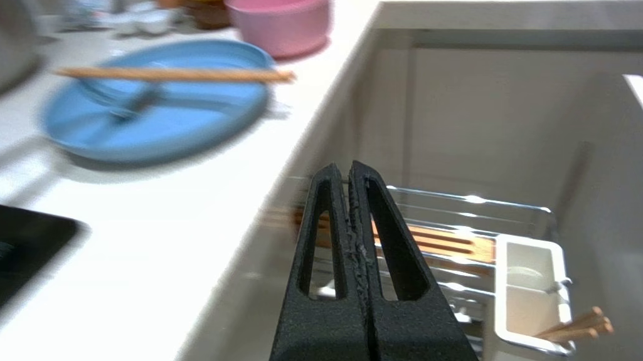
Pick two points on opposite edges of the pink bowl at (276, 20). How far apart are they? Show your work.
True size ≈ 9.5 cm
Opposite edges: (238, 27), (329, 11)
Apparent size = √((329 - 238)² + (27 - 11)²) = 92 px
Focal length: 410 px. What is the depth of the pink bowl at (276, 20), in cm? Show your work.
Distance from the camera = focal length · true size / apparent size = 410 · 9.5 / 92 = 42.3 cm
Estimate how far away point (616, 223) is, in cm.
47.0
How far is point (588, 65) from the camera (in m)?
0.539
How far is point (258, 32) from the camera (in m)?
0.408
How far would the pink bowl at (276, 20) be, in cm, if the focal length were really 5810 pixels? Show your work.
Distance from the camera = focal length · true size / apparent size = 5810 · 9.5 / 92 = 599.9 cm
